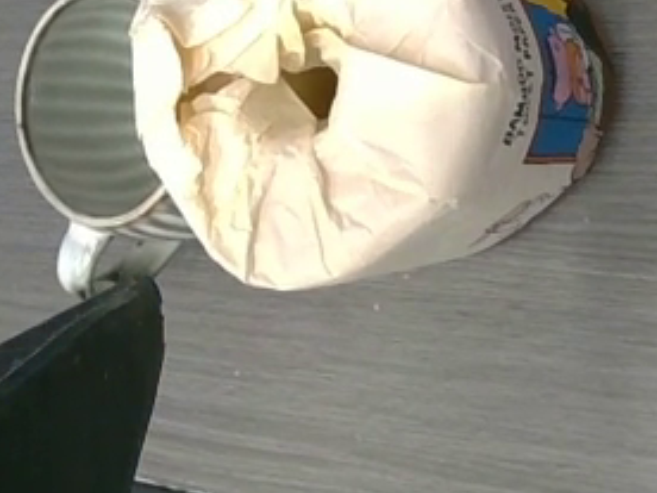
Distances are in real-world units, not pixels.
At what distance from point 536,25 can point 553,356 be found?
13.4cm

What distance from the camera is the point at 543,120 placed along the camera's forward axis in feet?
0.828

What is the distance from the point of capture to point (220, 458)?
417 millimetres

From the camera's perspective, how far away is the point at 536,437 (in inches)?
13.49

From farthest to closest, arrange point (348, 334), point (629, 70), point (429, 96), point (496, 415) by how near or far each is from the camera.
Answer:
point (348, 334) > point (496, 415) > point (629, 70) > point (429, 96)

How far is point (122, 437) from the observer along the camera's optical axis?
137 millimetres

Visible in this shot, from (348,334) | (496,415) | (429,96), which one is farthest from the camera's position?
(348,334)

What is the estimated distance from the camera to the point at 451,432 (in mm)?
360

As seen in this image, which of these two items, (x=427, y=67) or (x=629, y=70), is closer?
(x=427, y=67)

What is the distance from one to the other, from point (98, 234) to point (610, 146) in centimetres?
18.8

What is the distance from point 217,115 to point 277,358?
0.528 ft

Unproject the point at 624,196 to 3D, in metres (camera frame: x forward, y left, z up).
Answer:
(0.318, -0.104, 0.017)

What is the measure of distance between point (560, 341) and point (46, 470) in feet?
0.825

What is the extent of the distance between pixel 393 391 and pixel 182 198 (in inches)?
5.61

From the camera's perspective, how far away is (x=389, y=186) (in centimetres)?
23.7

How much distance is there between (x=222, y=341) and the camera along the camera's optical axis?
41.1 cm

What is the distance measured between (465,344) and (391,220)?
12.8cm

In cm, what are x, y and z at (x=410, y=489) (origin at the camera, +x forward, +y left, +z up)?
(37.2, -3.3, -9.5)

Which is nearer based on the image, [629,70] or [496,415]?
[629,70]

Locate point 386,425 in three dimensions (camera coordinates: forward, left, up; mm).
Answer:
(375, -24, -71)

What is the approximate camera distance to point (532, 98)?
24.2cm

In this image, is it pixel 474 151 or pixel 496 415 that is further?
pixel 496 415

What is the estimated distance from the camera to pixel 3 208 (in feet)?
1.541
